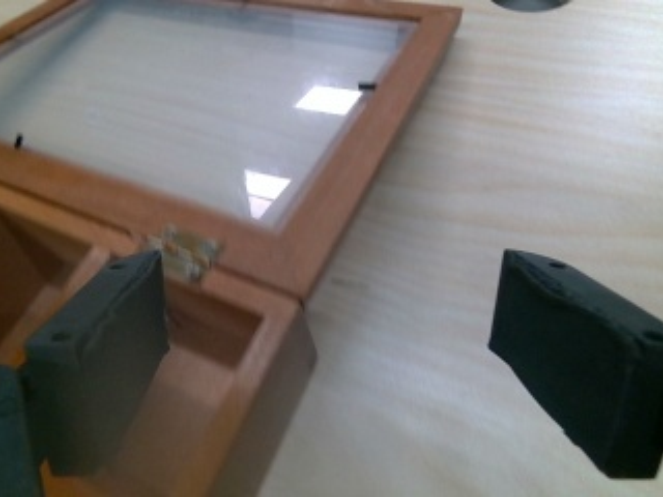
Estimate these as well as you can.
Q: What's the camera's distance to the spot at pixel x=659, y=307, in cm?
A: 16.7 cm
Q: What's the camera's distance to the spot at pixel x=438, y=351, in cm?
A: 16.5 cm
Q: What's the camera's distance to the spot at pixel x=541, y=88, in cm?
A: 22.6 cm
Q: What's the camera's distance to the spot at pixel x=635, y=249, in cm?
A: 17.9 cm
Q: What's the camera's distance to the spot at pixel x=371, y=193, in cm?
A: 20.3 cm
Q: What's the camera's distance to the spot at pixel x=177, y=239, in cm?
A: 14.0 cm
